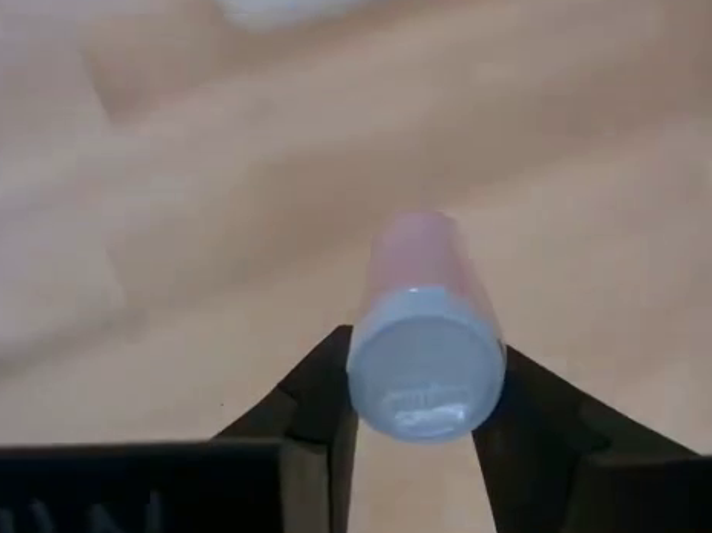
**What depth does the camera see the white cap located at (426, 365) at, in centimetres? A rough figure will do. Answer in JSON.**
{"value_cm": 8}

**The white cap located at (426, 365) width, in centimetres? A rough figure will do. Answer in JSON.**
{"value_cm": 3}

